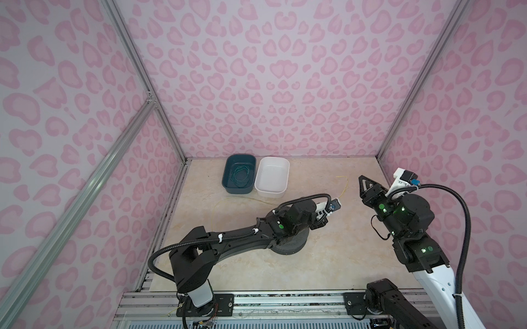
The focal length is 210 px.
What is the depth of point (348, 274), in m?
0.828
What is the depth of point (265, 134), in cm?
114.5
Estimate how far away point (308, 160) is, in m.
1.221
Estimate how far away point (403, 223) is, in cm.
49.5
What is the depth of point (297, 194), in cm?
106.5
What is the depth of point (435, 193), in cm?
86.5
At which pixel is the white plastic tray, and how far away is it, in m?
(272, 176), 1.160 m
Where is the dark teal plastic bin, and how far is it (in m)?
(239, 176), 1.163 m
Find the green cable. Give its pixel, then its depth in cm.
(241, 184), 109.3 cm
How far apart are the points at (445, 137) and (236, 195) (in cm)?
93.4
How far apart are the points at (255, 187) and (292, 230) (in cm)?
45.3
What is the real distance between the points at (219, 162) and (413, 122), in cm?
103.3
